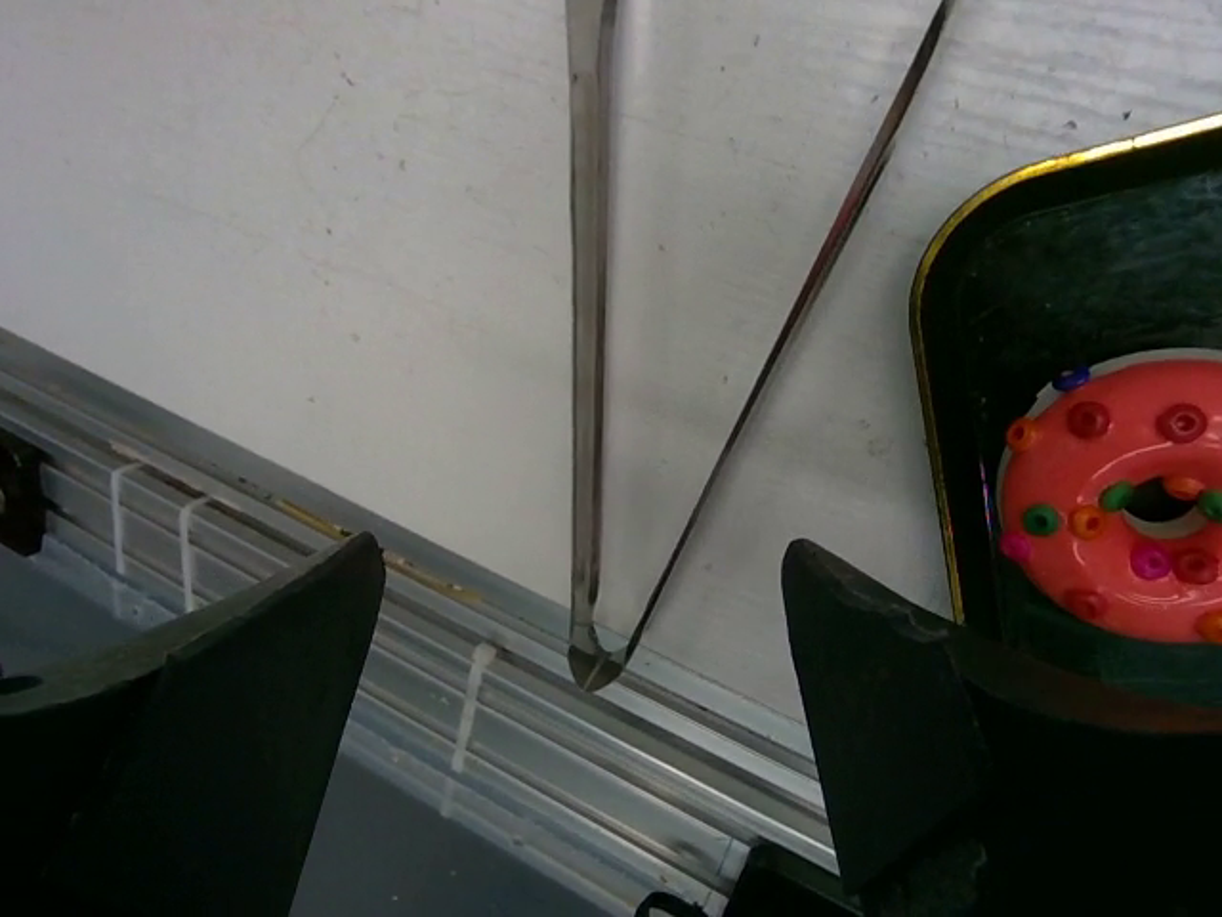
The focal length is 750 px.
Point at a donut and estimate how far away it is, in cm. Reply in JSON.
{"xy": [1121, 428], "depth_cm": 15.7}
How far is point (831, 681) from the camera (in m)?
0.117
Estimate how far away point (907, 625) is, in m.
0.097
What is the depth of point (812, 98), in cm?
19.2
